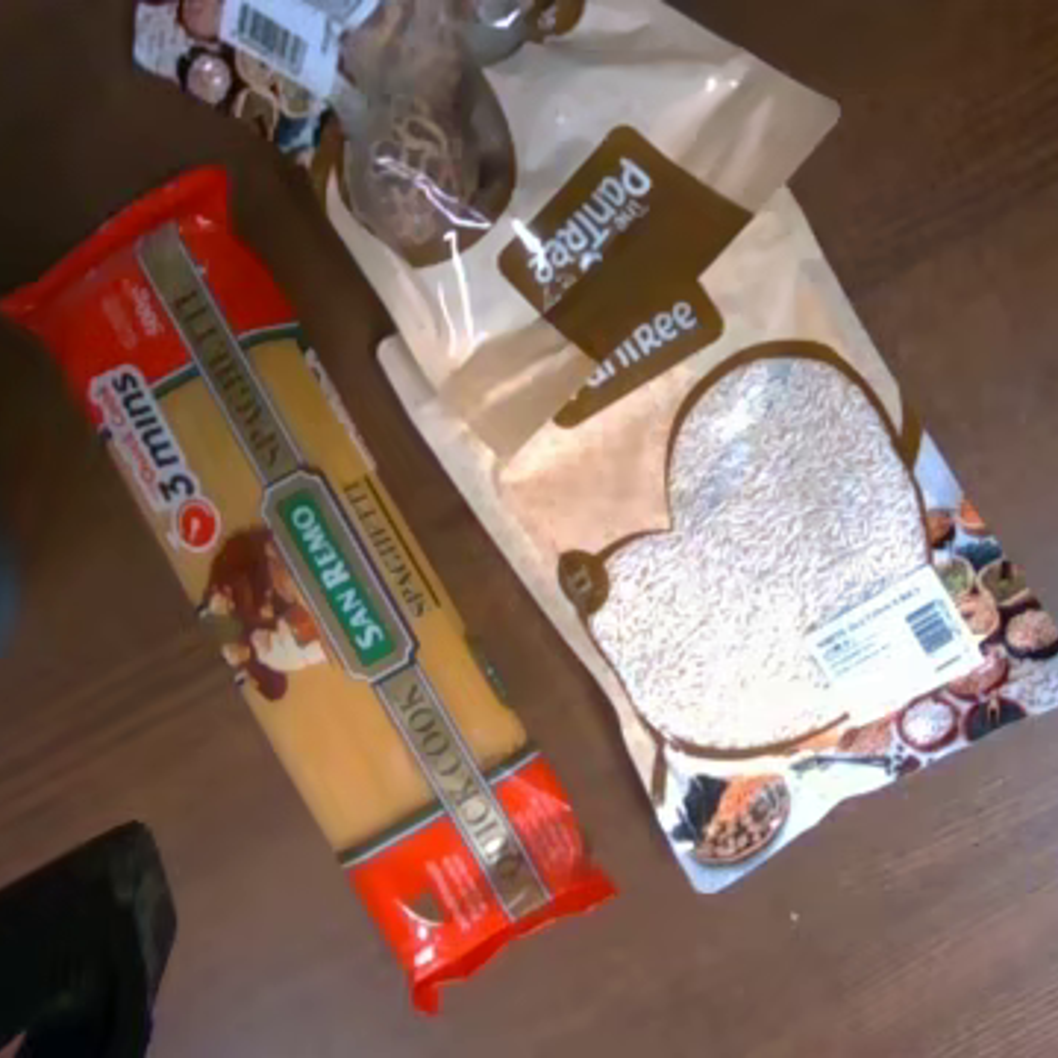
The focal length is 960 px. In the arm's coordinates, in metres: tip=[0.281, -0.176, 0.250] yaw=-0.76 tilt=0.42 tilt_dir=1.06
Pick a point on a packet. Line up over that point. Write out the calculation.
Packet: pixel (157, 310)
Spot straight below the gripper: (720, 615)
Gap right in the image ≈ -0.203 m
Gap up in the image ≈ 0.106 m
Image right, in the arm's axes = (cos(yaw), sin(yaw)) = (cos(-0.76), sin(-0.76)) = (0.725, -0.689)
Image up, in the arm's axes = (-sin(yaw), cos(yaw)) = (0.689, 0.725)
Move = gap right · image right + gap up · image up = -0.203 · (0.725, -0.689) + 0.106 · (0.689, 0.725) = (-0.074, 0.217) m
Goal = tip + move = (0.281, -0.176) + (-0.074, 0.217) = (0.207, 0.041) m
Length of the move = √((-0.074)² + 0.217²) = 0.229 m
Lined up to begin with (within 0.02 m)? 0.229 ≥ 0.02, so no
